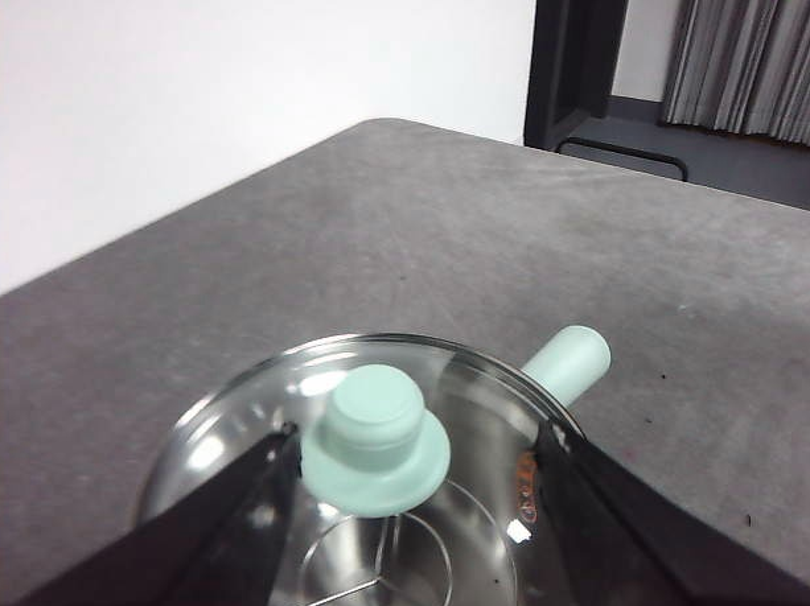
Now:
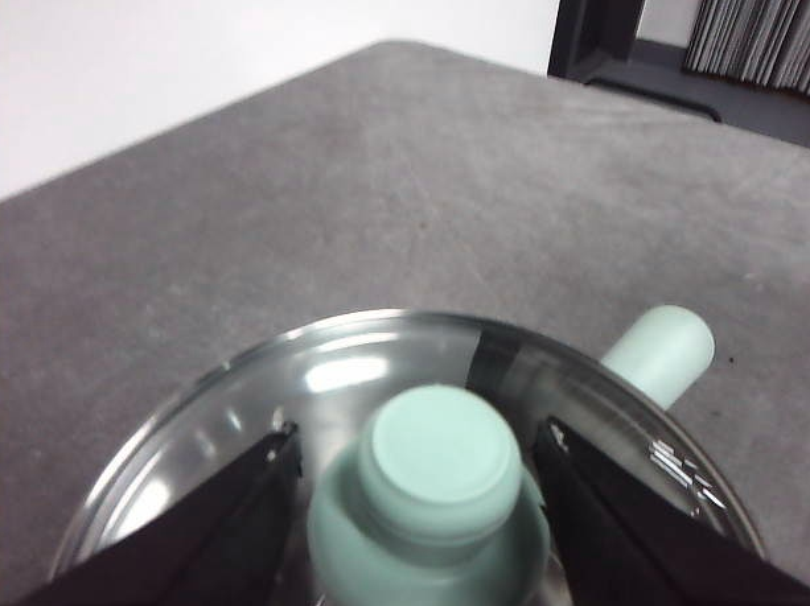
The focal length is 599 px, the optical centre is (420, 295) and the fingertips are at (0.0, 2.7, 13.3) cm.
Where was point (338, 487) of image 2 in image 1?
[318, 436]
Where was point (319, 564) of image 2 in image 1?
[310, 480]
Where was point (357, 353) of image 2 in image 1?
[338, 367]
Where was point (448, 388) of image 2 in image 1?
[382, 365]
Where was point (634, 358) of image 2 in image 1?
[544, 365]
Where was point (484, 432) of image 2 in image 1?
[399, 384]
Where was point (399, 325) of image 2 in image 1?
[368, 346]
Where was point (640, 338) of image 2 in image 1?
[550, 351]
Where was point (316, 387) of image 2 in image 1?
[308, 392]
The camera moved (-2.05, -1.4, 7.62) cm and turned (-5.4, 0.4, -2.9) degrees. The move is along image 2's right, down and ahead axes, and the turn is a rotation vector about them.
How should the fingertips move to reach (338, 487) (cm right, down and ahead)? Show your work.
In image 1: (318, 436)
Lens distortion: small
With the camera's turn undone = (318, 436) rotated by (5.4, -0.4, 2.9) degrees = (310, 372)
Disparity in y = 372 - 487 = -115 px
Pixels from centre = 372 - 295 = 77 px
Depth = (focal length · move down - pixels from centre · move ahead) / disparity = (599 · (-1.4) - 77 · 7.62) / (-115) = (-838.6 - 586.74) / (-115) = -1425.34 / (-115) = 12.4 cm
Right of the camera = (x - centre x) · depth / focal length = (338 - 420) · 12.4 / 599 = -1.7 cm
Down from the camera = (y - centre y) · depth / focal length = (487 - 295) · 12.4 / 599 = 4.0 cm
Offset = (right, down, depth) - fingertips = (-1.7, 4.0, 12.4) - (0.0, 2.7, 13.3) = (-1.7, 1.3, -0.9) cm
Is that point where the fingertips would close? yes
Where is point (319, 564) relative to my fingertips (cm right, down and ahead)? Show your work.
In image 1: (310, 480)
Lens distortion: small
With the camera's turn undone = (310, 480) rotated by (5.4, -0.4, 2.9) degrees = (301, 414)
Disparity in y = 414 - 564 = -150 px
Pixels from centre = 414 - 295 = 119 px
Depth = (focal length · move down - pixels from centre · move ahead) / disparity = (599 · (-1.4) - 119 · 7.62) / (-150) = (-838.6 - 906.78) / (-150) = -1745.38 / (-150) = 11.6 cm
Right of the camera = (x - centre x) · depth / focal length = (319 - 420) · 11.6 / 599 = -2.0 cm
Down from the camera = (y - centre y) · depth / focal length = (564 - 295) · 11.6 / 599 = 5.2 cm
Offset = (right, down, depth) - fingertips = (-2.0, 5.2, 11.6) - (0.0, 2.7, 13.3) = (-2.0, 2.5, -1.7) cm
Is that point where the fingertips would close? no
